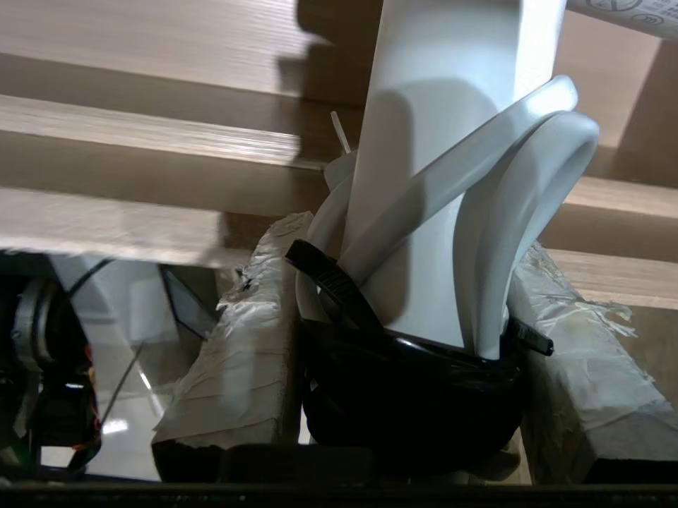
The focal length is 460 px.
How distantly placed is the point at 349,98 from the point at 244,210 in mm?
162

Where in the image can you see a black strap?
(332, 282)

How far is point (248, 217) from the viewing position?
0.704 ft

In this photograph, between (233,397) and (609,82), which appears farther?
(609,82)

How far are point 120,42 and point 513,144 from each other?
31.8 cm

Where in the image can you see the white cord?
[530,184]

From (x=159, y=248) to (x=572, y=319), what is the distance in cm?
16.9

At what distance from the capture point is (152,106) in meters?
0.28

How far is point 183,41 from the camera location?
1.040 feet

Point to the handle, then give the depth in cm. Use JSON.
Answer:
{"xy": [445, 177], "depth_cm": 8.6}

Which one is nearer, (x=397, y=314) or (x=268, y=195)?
(x=397, y=314)

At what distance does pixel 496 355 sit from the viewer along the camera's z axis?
3.59 inches

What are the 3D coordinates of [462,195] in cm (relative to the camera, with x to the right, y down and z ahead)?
(2.5, -1.2, 9.0)

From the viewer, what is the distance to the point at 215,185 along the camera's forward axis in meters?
0.24

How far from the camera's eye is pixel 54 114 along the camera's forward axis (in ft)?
0.87

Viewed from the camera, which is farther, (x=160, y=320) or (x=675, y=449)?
(x=160, y=320)

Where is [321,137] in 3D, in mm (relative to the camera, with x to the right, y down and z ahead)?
(-10, -72, 283)

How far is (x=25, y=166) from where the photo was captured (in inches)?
9.06

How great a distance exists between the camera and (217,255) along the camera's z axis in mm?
204

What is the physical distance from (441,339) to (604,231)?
0.667ft
